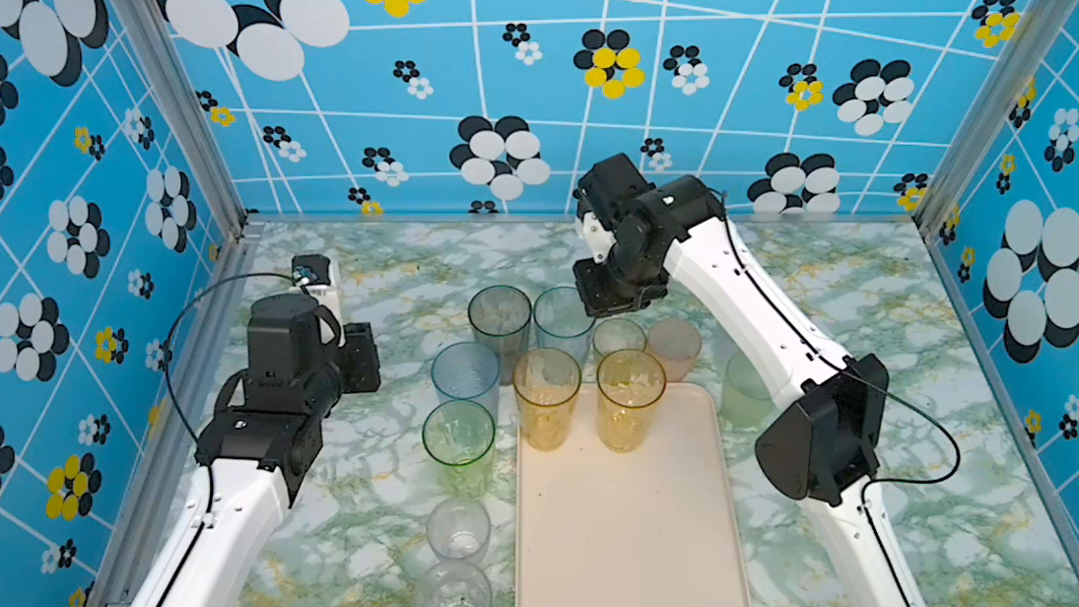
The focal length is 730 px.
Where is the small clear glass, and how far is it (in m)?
(456, 527), 0.890 m
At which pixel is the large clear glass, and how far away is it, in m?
(452, 599), 0.838 m
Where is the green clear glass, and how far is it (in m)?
(457, 437), 0.908 m
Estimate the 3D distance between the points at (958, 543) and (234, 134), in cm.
116.0
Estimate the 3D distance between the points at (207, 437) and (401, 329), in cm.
51.6
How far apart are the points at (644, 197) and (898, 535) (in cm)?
55.5
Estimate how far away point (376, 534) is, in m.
0.896
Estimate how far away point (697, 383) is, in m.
1.013
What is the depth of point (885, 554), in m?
0.642
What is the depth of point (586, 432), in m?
0.981
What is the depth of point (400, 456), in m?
0.957
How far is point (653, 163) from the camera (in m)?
1.196
